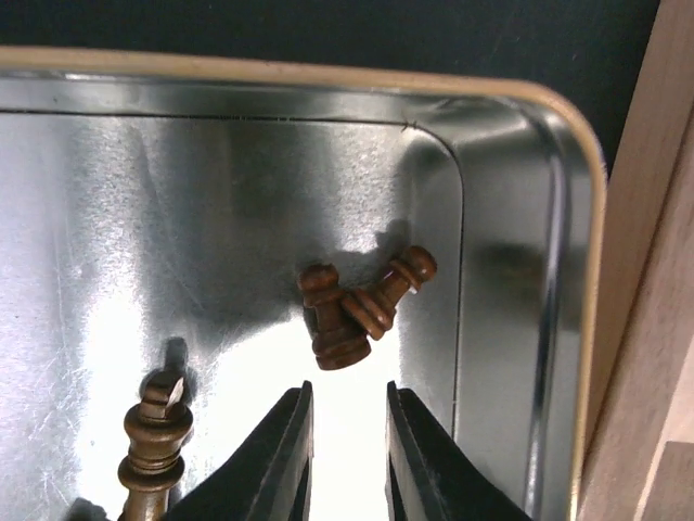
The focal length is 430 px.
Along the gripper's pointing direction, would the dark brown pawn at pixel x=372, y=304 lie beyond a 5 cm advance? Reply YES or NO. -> NO.
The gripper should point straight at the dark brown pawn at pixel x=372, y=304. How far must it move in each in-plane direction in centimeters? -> Right 0.5 cm and up 1.3 cm.
